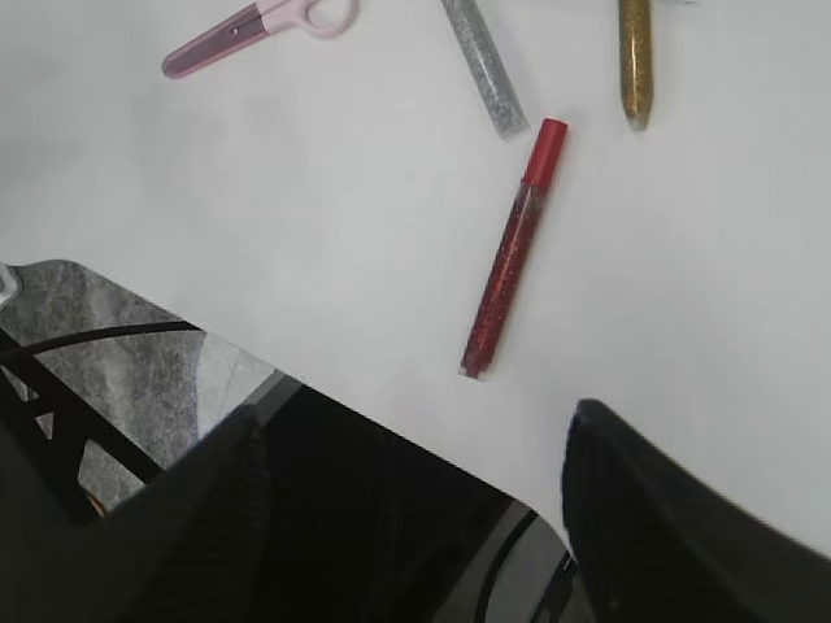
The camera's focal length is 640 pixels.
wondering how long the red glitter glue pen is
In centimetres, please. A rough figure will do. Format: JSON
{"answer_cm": 13}
